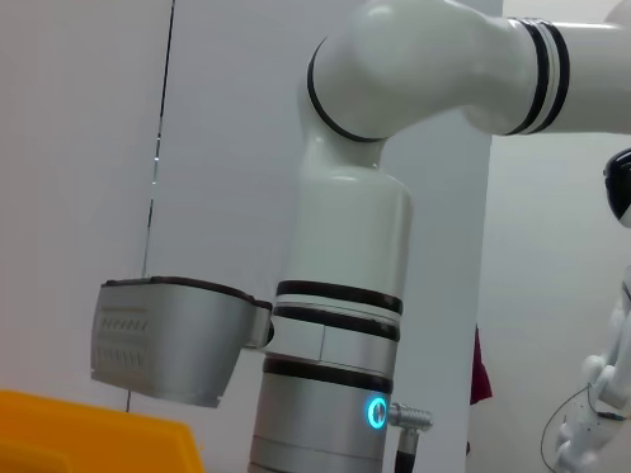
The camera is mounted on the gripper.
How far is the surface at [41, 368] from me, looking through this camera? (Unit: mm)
I'd say 758 mm.
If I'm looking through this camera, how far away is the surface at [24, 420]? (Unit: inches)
The surface at [24, 420] sits about 23.7 in away.
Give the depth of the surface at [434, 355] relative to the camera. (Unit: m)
0.874 m or so.
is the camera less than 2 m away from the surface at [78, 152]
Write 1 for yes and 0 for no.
1
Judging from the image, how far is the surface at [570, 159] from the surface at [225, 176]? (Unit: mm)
I get 1752 mm.
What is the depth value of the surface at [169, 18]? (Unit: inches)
Depth: 38.4 in.
